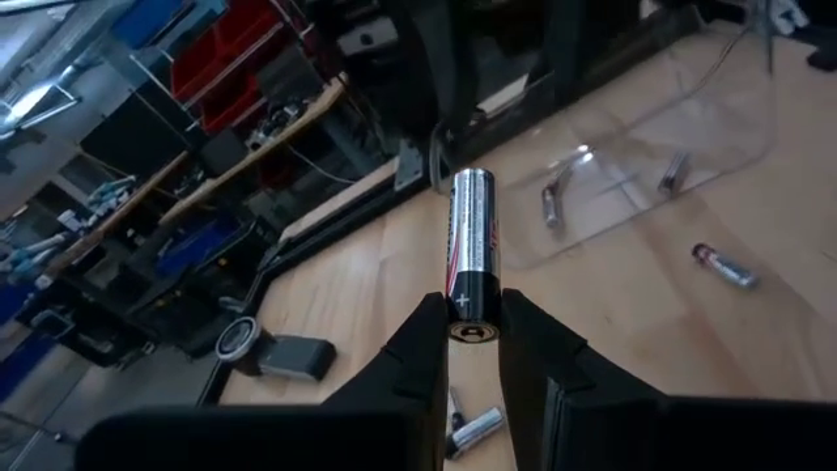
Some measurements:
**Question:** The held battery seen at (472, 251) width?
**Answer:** I'd estimate 1.3 centimetres.

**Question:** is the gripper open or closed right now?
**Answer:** it's closed around a battery.

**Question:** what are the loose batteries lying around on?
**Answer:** they're on a light wooden tabletop, some of them in a clear plastic tray or sheet area.

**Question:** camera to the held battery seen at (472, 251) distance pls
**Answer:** 10.7 centimetres from the camera.

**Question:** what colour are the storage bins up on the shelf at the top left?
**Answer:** mostly red

